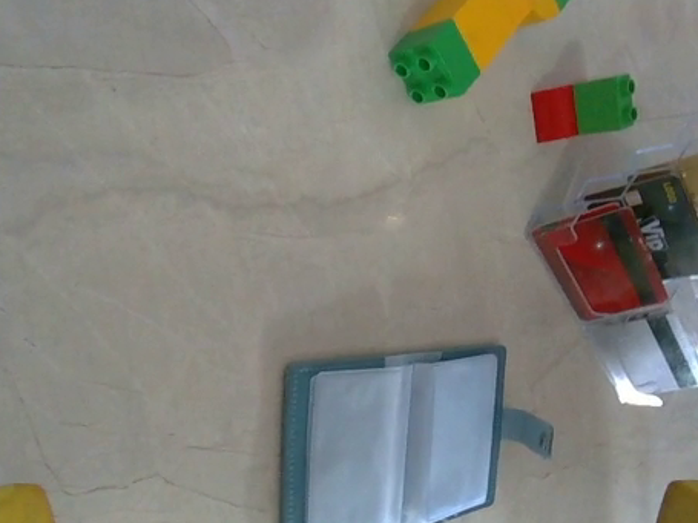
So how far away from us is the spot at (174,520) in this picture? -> Looking through the camera, the spot at (174,520) is about 25.2 cm away.
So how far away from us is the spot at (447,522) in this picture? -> Looking through the camera, the spot at (447,522) is about 36.0 cm away.
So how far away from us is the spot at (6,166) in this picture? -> Looking through the camera, the spot at (6,166) is about 20.8 cm away.
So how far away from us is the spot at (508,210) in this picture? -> Looking through the camera, the spot at (508,210) is about 37.6 cm away.
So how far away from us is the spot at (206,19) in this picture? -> Looking through the camera, the spot at (206,19) is about 25.0 cm away.
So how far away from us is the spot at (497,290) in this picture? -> Looking through the camera, the spot at (497,290) is about 37.5 cm away.
